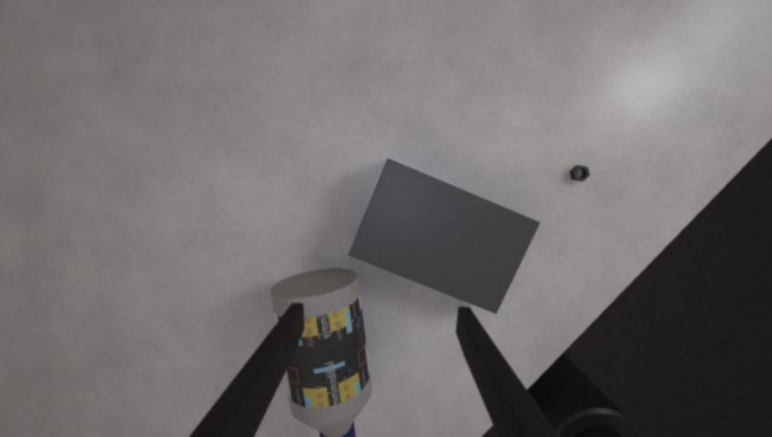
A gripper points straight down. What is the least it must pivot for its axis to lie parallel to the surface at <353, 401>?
49 degrees

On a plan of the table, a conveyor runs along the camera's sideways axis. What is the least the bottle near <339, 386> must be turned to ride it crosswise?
3 degrees

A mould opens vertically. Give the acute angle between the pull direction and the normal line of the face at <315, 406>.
8 degrees

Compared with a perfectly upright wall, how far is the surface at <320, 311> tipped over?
74 degrees

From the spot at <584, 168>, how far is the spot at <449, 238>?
13.5 cm

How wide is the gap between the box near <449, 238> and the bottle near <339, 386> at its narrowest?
1.4 cm

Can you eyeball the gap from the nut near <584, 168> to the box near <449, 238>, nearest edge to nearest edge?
5.3 cm

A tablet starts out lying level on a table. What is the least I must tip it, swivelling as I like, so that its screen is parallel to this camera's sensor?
8 degrees

